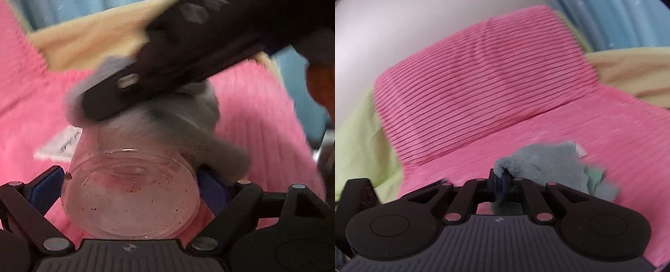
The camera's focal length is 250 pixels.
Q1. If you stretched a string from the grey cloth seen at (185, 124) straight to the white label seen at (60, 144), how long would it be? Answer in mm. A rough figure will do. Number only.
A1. 238

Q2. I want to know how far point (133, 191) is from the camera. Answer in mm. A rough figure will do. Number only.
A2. 128

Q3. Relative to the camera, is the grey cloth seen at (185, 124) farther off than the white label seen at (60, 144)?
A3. no

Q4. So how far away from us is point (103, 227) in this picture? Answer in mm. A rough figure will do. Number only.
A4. 128

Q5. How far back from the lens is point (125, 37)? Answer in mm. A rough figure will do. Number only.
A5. 551

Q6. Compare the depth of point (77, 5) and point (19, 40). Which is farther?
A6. point (77, 5)

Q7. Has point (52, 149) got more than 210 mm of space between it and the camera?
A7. yes

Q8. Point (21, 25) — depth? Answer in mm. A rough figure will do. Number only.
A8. 597

